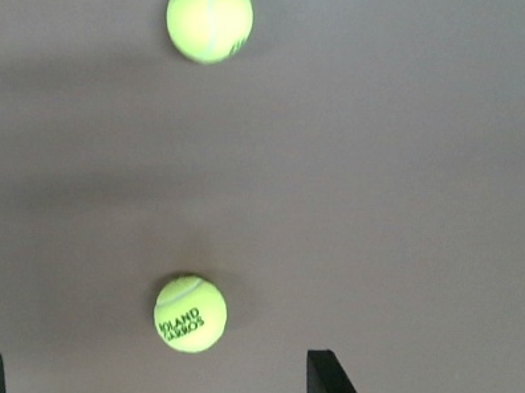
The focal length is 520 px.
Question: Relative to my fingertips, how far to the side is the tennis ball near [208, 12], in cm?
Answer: right 2.7 cm

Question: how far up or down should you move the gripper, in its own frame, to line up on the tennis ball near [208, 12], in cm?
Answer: up 15.3 cm

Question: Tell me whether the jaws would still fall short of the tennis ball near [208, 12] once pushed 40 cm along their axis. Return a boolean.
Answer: false

